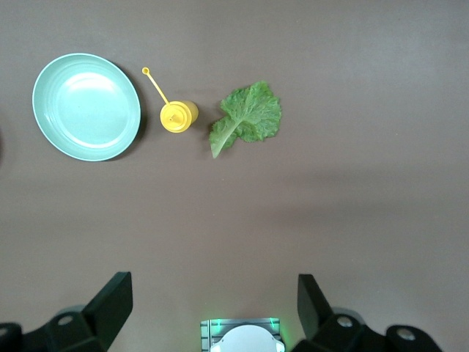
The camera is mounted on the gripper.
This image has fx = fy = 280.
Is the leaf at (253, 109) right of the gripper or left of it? Right
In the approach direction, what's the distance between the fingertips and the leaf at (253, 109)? ~0.407 m
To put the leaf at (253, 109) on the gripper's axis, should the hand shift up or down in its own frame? Up
